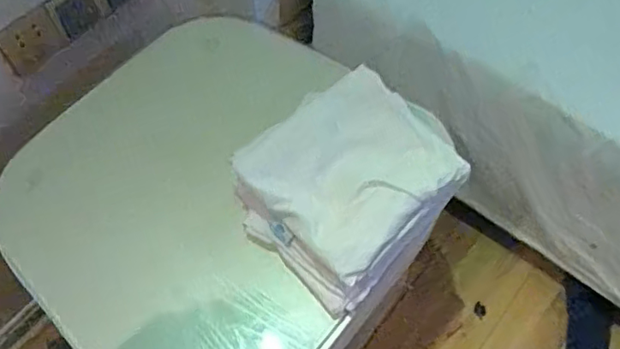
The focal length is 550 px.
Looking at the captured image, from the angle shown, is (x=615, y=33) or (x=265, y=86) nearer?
(x=265, y=86)

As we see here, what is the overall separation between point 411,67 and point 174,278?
0.627 meters

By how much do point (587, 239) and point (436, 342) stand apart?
0.398 m

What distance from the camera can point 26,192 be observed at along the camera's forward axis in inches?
36.00

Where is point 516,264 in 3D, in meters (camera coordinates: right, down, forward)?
(0.497, 0.217, 1.317)

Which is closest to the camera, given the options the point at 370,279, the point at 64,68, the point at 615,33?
the point at 370,279

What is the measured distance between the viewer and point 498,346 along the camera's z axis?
1.238 meters

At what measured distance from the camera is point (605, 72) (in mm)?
1225

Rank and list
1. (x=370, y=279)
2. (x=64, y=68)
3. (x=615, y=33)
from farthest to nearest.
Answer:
(x=615, y=33) → (x=64, y=68) → (x=370, y=279)

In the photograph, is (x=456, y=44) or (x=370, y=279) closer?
(x=370, y=279)

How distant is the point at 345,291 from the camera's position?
0.701 metres

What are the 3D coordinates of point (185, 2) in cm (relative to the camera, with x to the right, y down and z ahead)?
(-24.4, -33.6, 107.3)

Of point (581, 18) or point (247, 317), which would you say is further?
point (581, 18)

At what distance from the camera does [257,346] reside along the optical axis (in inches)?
27.21

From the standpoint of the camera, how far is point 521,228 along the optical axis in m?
1.195

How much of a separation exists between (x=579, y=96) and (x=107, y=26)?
1.004 metres

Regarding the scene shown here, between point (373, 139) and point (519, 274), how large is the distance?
2.537 feet

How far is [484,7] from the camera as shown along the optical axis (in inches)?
48.15

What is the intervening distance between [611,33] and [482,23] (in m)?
0.290

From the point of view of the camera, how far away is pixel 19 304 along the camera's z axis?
3.678 ft

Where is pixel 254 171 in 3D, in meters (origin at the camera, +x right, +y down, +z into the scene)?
(-0.072, -0.004, 0.715)

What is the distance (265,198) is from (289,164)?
0.057 meters

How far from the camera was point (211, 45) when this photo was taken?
2.981 ft
